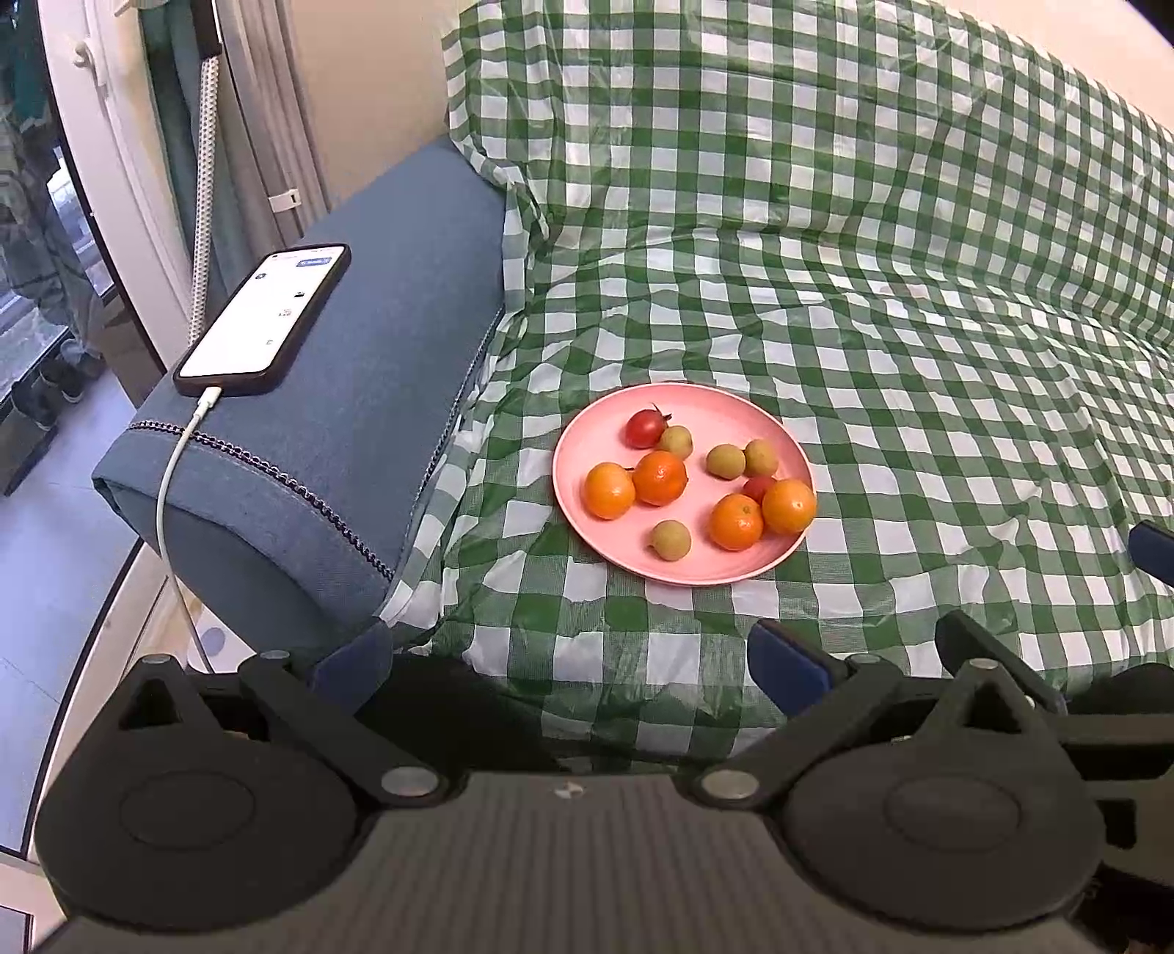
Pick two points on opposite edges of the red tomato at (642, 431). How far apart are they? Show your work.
Actual size ≈ 3.7 cm
Opposite edges: (633, 447), (656, 408)
Size in pixels = sqrt((656 - 633)^2 + (447 - 408)^2) = 45 px
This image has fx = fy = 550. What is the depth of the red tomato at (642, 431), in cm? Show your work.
Distance = focal length * actual size / size in pixels = 550 * 3.7 / 45 = 45.2 cm
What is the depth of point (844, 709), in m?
0.074
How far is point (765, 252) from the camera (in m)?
0.653
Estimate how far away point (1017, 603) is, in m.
0.322
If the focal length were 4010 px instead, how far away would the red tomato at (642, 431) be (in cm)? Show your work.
Distance = focal length * actual size / size in pixels = 4010 * 3.7 / 45 = 329.7 cm
